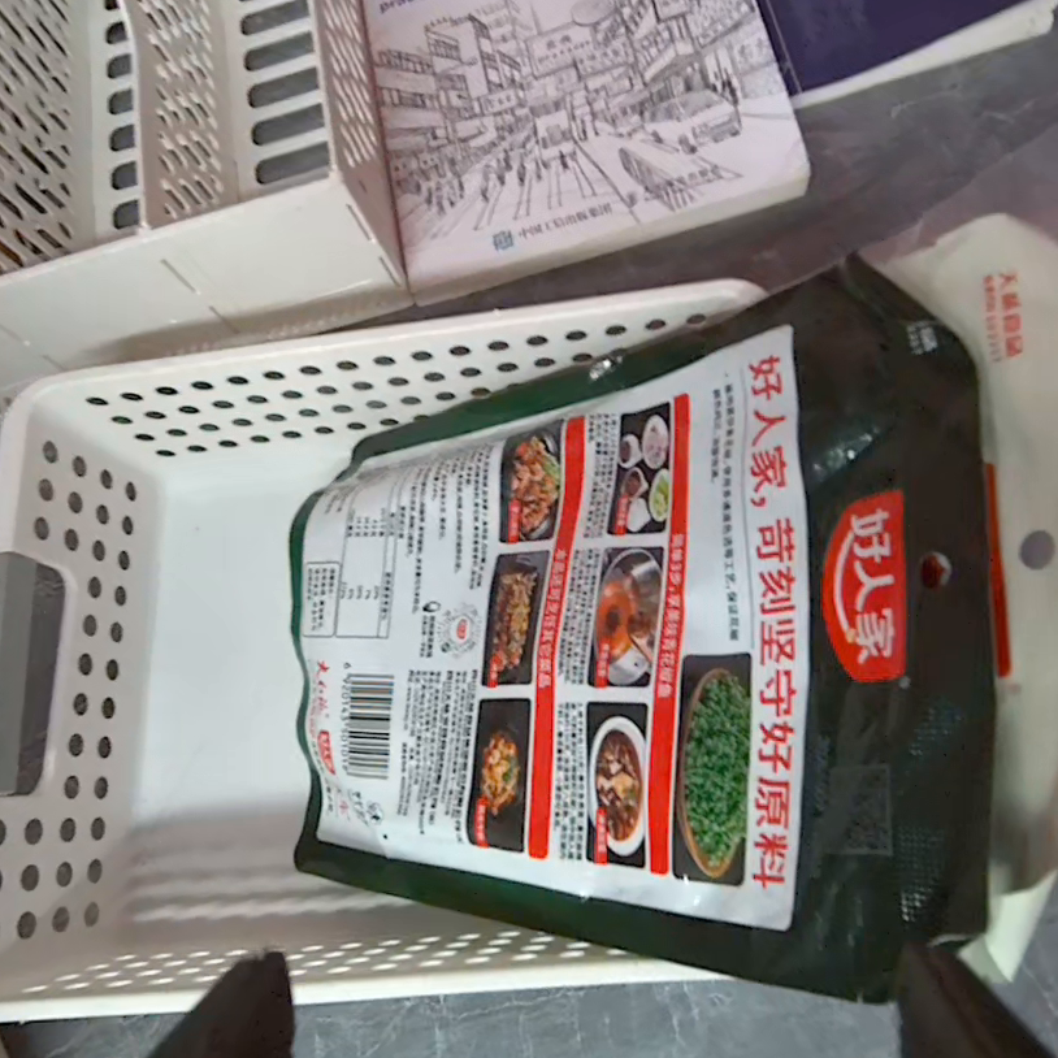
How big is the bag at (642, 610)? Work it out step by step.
Actual size ≈ 18.8 cm
Edges: (638, 349), (648, 954)
Size in pixels = sqrt((648 - 638)^2 + (954 - 349)^2) = 605 px
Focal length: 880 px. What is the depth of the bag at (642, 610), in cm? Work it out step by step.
Depth = focal length * actual size / size in pixels = 880 * 18.8 / 605 = 27.3 cm
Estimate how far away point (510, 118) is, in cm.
42.7
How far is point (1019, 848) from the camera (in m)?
0.188
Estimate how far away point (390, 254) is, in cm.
38.8
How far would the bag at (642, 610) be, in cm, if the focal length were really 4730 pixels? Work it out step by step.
Depth = focal length * actual size / size in pixels = 4730 * 18.8 / 605 = 147.0 cm
